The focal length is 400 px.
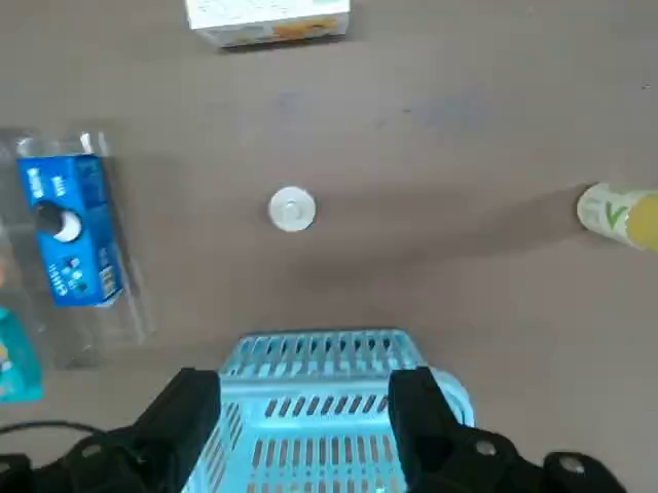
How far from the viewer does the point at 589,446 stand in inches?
25.11

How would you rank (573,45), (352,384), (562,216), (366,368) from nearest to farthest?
(352,384) → (366,368) → (573,45) → (562,216)

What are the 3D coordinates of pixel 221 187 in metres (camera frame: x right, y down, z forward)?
(-0.145, -0.083, 0.522)

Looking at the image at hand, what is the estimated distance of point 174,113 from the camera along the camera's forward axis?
496 mm

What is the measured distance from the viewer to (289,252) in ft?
1.794

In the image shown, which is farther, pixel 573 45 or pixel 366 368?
pixel 573 45

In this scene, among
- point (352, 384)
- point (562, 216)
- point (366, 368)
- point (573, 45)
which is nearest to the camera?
point (352, 384)

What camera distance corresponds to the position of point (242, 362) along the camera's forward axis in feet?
1.598

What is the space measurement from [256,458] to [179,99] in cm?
50.2

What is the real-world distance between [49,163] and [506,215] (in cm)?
55.3

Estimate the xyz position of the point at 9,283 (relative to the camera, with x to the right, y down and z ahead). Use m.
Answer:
(-0.369, 0.038, 0.451)

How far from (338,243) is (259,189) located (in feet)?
0.420

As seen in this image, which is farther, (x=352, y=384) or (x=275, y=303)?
(x=275, y=303)

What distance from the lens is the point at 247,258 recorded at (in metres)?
0.549

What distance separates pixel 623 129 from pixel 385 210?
0.318 metres

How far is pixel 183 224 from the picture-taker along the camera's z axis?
0.535 meters

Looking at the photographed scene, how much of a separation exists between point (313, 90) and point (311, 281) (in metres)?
0.251

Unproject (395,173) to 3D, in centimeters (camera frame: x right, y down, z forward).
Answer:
(8.2, -10.1, 51.7)

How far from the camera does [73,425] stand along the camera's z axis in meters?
0.619

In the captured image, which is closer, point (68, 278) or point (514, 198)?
point (68, 278)

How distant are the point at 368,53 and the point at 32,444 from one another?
0.774 meters

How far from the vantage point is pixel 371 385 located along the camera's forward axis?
1.289 ft

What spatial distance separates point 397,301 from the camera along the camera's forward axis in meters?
0.567
